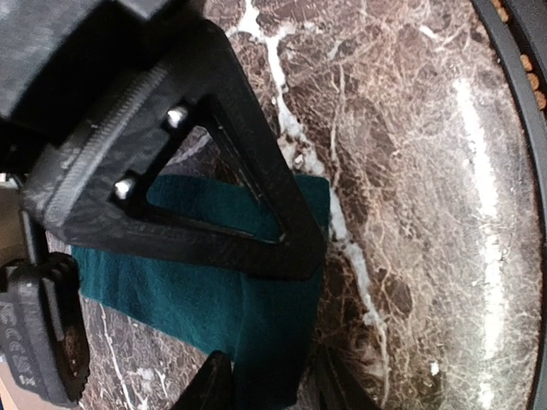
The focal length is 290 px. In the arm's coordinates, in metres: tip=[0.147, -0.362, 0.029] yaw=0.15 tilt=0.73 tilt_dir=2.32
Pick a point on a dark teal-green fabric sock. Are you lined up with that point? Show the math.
Dark teal-green fabric sock: pixel (211, 307)
Going straight down, the gripper lands at: (287, 348)
Offset right in the picture: about -0.040 m
Offset up in the picture: about 0.012 m
Picture right, in the arm's axes = (cos(yaw), sin(yaw)) = (cos(0.15), sin(0.15)) = (0.989, 0.149)
Picture up, in the arm's axes = (-sin(yaw), cos(yaw)) = (-0.149, 0.989)
Move = offset right * picture right + offset up * picture up = -0.040 * (0.989, 0.149) + 0.012 * (-0.149, 0.989) = (-0.041, 0.006) m
Target = tip + move = (0.147, -0.362) + (-0.041, 0.006) = (0.106, -0.356) m
Distance to move = sqrt((-0.041)^2 + 0.006^2) = 0.041 m
Lined up (within 0.02 m)? 0.041 >= 0.02, so no
